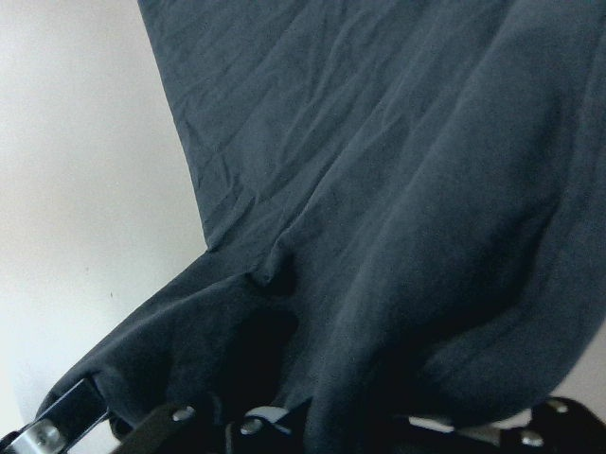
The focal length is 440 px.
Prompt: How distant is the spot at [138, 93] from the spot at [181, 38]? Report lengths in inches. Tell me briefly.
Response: A string stretched from the spot at [181, 38] to the spot at [138, 93] would measure 3.4 in.

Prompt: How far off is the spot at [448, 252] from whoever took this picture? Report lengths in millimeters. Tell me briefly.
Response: The depth of the spot at [448, 252] is 136 mm.

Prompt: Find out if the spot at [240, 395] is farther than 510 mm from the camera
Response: no

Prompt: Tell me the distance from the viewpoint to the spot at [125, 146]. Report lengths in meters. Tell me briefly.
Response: The depth of the spot at [125, 146] is 0.415 m.

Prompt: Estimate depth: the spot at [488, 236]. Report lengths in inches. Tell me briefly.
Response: The spot at [488, 236] appears at a camera distance of 5.4 in.

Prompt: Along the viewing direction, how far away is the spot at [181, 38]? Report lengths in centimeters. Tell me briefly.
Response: Seen from the camera, the spot at [181, 38] lies at a depth of 33.3 cm.

